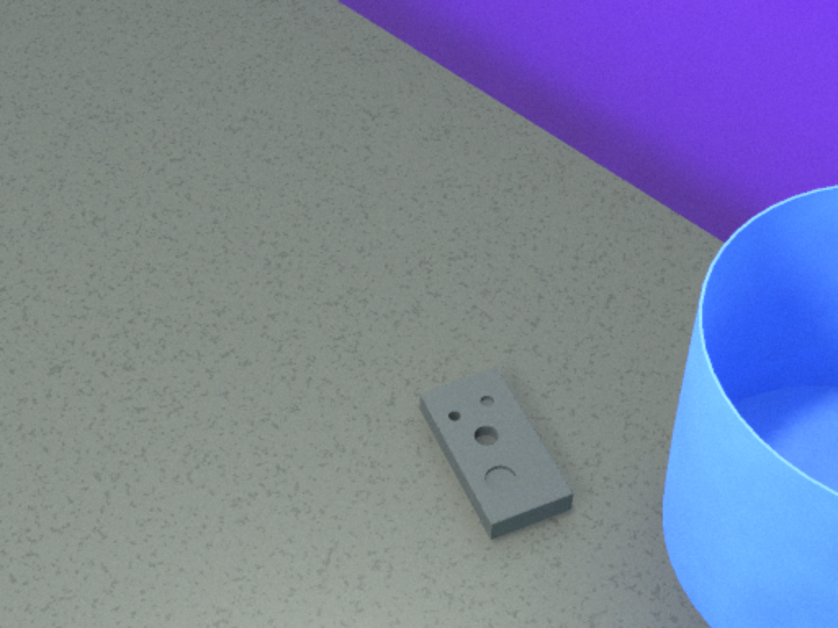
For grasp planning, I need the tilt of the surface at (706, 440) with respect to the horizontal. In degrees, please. 89°
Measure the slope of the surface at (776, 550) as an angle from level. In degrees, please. 89°
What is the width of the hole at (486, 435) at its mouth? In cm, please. 1.7 centimeters
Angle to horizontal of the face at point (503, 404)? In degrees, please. 1°
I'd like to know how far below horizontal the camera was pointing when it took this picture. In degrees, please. 49°
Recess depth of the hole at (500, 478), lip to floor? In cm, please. 0.4 centimeters
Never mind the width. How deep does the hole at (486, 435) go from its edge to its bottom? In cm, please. 1.1 centimeters
